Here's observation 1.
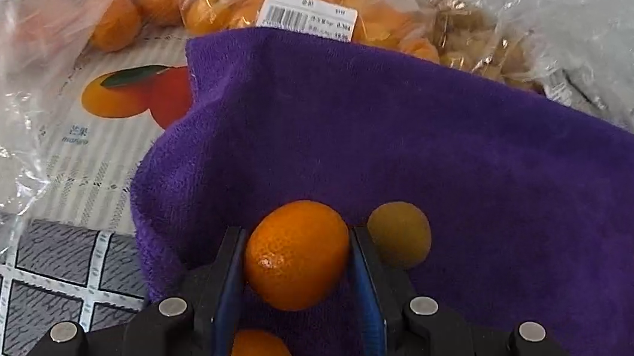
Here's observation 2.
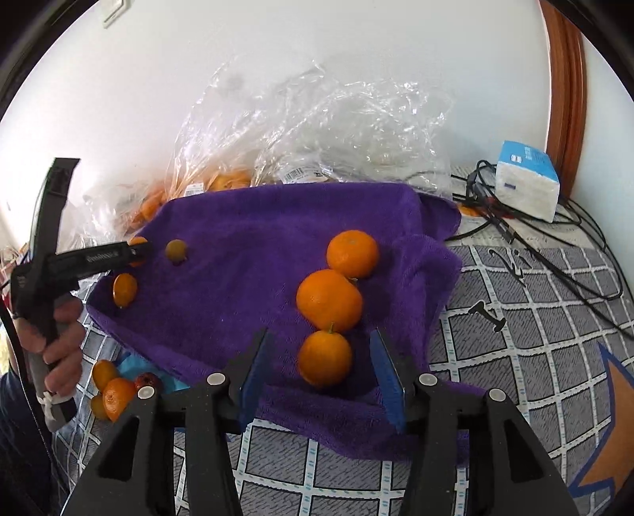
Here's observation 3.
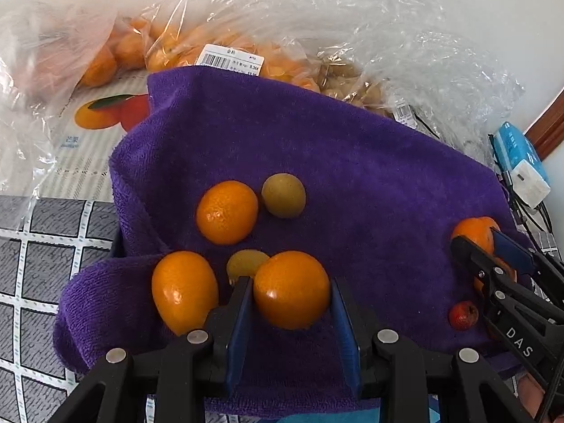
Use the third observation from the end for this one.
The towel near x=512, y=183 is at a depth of 17.7cm.
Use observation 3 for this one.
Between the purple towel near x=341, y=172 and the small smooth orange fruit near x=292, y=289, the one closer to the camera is the small smooth orange fruit.
